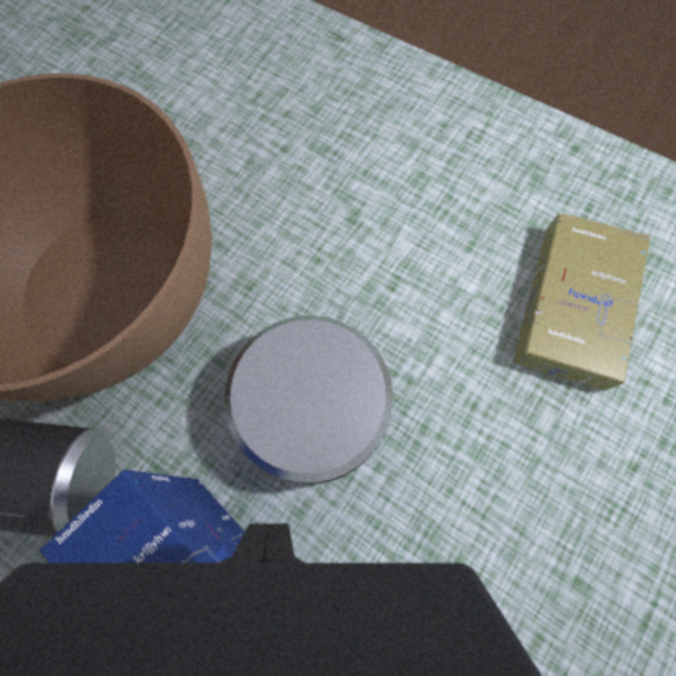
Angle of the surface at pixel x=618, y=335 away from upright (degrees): 90°
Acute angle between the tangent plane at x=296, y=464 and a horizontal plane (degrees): 1°
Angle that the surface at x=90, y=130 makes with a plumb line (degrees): 11°
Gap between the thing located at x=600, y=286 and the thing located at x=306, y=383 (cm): 7.3 centimeters
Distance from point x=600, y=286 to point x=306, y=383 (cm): 16.8 centimeters
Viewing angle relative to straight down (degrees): 18°
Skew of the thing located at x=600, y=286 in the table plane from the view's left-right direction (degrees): 71°
